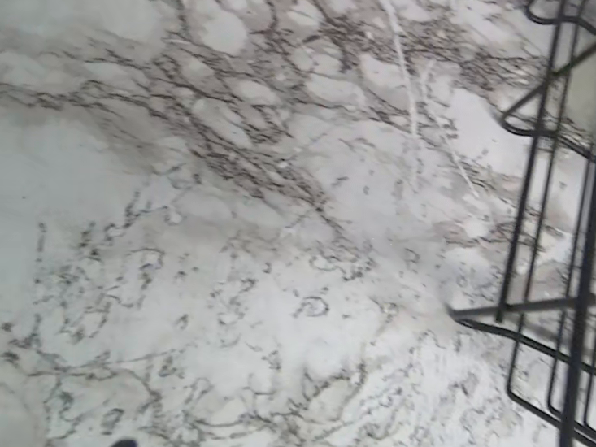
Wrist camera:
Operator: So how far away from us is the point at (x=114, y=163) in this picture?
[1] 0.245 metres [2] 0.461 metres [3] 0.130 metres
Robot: 1
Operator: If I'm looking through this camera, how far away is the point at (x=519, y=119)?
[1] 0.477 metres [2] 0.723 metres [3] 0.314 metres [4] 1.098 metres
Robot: 3
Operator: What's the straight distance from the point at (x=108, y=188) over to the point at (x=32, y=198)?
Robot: 0.027 metres
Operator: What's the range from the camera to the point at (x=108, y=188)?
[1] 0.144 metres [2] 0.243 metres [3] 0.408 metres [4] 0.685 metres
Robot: 2
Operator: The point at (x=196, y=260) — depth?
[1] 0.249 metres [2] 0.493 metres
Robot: 1
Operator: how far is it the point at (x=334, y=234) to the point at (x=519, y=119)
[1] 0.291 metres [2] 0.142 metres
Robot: 2
